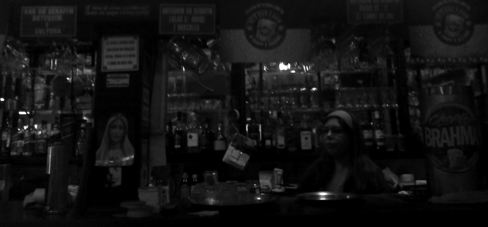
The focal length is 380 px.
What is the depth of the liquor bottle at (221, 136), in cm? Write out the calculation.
Endpoints: (220, 122), (220, 151)
Actual span ≈ 26.6 cm
Apparent span = 151 − 122 = 29 px
Distance = focal length × actual span ÷ apparent span = 380 × 26.6 ÷ 29 = 348.6 cm
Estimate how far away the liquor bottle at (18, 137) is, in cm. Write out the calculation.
Endpoints: (20, 117), (15, 156)
Actual span ≈ 36.4 cm
Apparent span = √((20 − 15)² + (156 − 117)²) = 39 px
Distance = focal length × actual span ÷ apparent span = 380 × 36.4 ÷ 39 = 354.7 cm
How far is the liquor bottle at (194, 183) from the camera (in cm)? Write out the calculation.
Endpoints: (193, 173), (191, 193)
Actual span ≈ 17.0 cm
Apparent span = √((193 − 191)² + (193 − 173)²) = 20 px
Distance = focal length × actual span ÷ apparent span = 380 × 17.0 ÷ 20 = 323.0 cm
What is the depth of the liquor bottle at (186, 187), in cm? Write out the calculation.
Endpoints: (186, 172), (185, 198)
Actual span ≈ 21.1 cm
Apparent span = √((186 − 185)² + (198 − 172)²) = 26 px
Distance = focal length × actual span ÷ apparent span = 380 × 21.1 ÷ 26 = 308.4 cm
